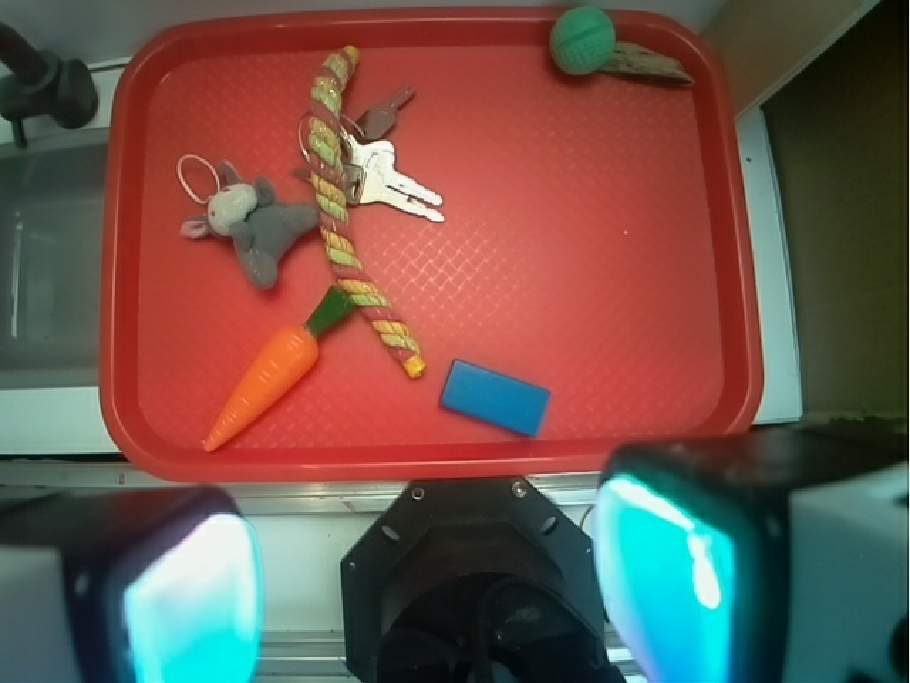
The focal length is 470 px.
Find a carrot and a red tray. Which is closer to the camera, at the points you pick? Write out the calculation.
Carrot: pixel (266, 376), depth ≈ 27.1 cm
Red tray: pixel (683, 285), depth ≈ 30.4 cm
Depths: 27.1 < 30.4
Answer: carrot
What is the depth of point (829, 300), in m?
0.28
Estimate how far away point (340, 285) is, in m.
0.29
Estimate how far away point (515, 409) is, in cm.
28.2
